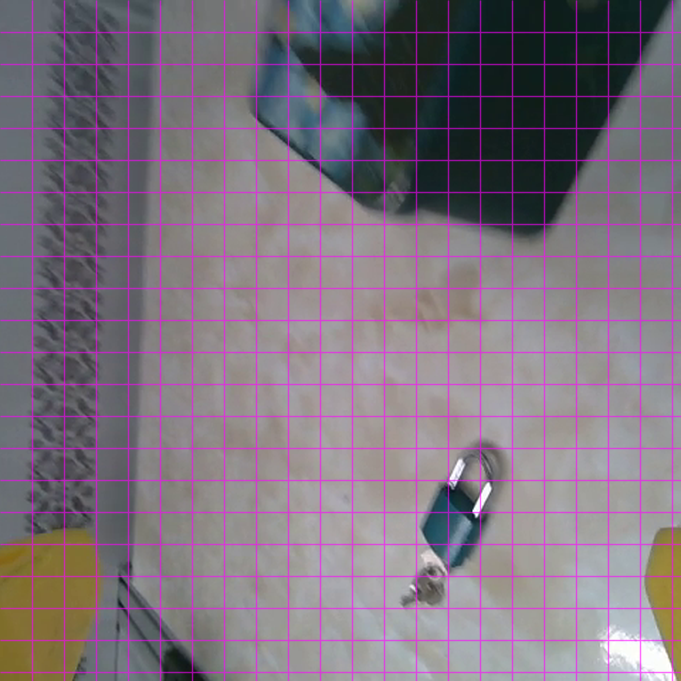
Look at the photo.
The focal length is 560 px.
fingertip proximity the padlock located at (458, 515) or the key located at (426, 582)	the padlock
